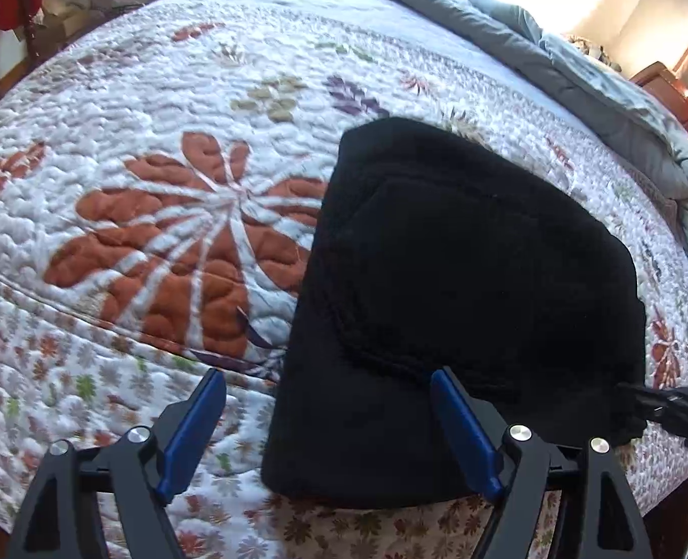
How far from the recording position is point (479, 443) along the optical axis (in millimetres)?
72

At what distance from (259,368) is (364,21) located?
0.700m

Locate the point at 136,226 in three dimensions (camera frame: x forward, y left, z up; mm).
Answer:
(141, 115, 30)

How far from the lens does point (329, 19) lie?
1.429 ft

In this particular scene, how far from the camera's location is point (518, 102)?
47.0cm

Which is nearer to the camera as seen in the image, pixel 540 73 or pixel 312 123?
pixel 312 123

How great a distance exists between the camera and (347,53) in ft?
1.104

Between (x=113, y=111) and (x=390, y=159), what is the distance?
234mm

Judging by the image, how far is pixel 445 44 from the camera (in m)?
0.563

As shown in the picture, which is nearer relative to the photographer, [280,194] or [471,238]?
[471,238]

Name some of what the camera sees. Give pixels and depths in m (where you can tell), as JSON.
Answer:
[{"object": "rumpled grey duvet", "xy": [580, 60]}, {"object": "flowered quilt", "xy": [151, 95], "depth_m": 0.198}]

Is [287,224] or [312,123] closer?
[287,224]

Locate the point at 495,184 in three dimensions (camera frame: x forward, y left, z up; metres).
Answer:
(0.147, -0.082, 0.051)

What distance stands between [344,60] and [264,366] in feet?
1.198

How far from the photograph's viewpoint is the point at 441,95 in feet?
1.131

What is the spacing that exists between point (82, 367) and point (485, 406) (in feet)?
0.574

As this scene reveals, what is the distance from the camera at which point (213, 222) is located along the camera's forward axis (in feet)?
0.511

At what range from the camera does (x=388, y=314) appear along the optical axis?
12.7 centimetres
